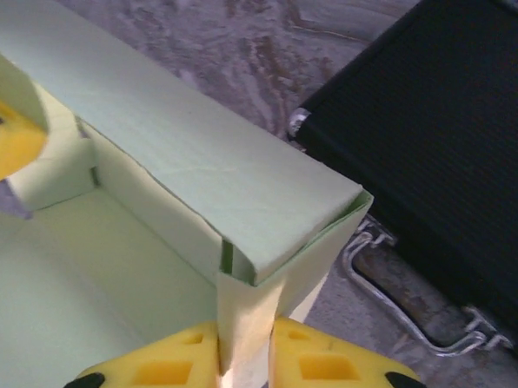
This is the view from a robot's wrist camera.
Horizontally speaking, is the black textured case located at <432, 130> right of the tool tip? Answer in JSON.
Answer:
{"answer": true}
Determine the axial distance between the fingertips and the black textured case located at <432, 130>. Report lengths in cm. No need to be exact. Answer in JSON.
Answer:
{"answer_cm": 17}
